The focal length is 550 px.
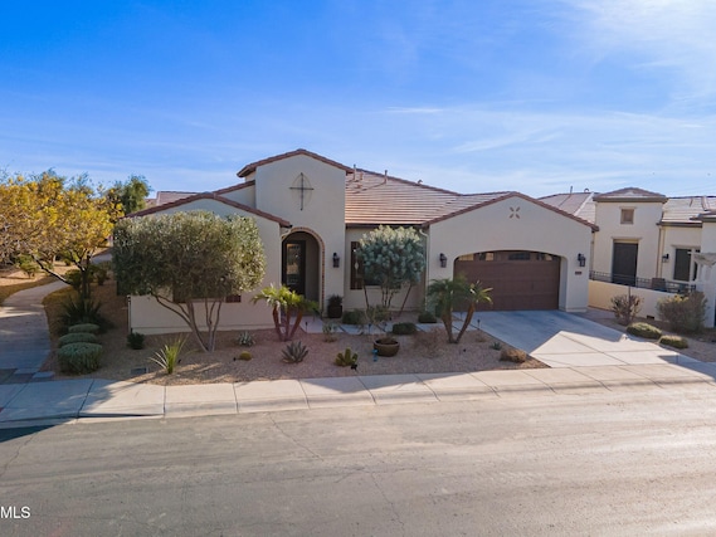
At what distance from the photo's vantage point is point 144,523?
5842mm

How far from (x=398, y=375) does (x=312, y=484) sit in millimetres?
5464

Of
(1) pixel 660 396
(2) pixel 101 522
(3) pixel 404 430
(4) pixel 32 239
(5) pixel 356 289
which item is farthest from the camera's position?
(5) pixel 356 289

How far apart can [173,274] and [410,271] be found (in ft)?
23.9

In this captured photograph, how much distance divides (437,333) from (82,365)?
29.7 feet

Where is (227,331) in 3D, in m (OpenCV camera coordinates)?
(-3.82, 1.83, 15.84)

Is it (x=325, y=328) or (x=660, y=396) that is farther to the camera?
(x=325, y=328)

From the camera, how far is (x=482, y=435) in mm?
8811

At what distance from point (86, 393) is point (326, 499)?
6.08m

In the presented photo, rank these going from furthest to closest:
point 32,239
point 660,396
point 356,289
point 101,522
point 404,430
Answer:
point 356,289 > point 32,239 > point 660,396 > point 404,430 > point 101,522

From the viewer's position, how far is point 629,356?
47.4 feet

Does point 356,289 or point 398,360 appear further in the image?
point 356,289

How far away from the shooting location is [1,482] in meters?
6.65

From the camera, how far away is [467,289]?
46.6 ft

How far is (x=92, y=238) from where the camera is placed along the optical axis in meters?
17.0

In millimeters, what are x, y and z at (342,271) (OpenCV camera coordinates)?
(-526, 87, 18915)

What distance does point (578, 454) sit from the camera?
26.6 ft

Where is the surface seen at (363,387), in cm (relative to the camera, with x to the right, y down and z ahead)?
(10, 243, 1113)

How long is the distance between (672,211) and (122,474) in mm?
26277

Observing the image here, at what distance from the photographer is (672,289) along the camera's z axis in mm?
21025

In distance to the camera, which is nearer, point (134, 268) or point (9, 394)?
point (9, 394)

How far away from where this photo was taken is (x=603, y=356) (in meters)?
14.3

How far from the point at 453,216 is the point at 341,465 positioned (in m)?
13.3
